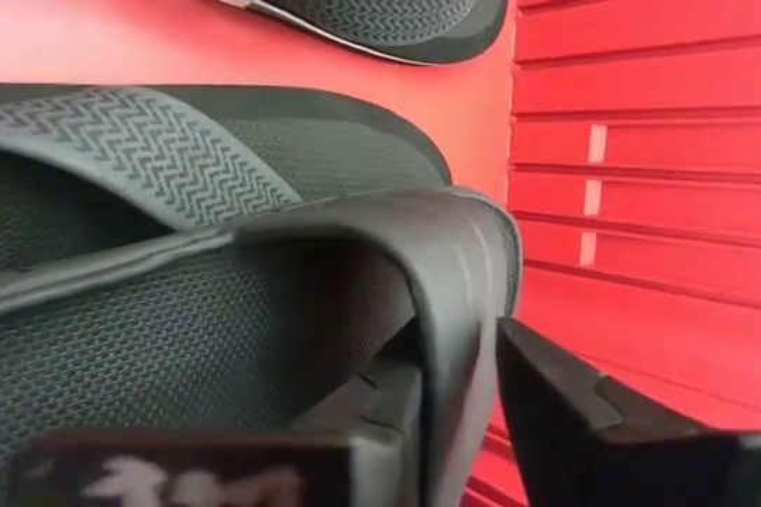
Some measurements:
Query: In the picture, do the jaws of the gripper sit to the left or to the right of the flip-flop at (107, 168)?
Result: right
Query: With fingertips that can travel 44 mm in a straight line, would the gripper manage to reach the patterned at (164, 154)? Yes or no?
Result: No.
Query: With this view, which vertical direction should the gripper go to avoid bumping into the flip-flop at (107, 168)?
Result: down
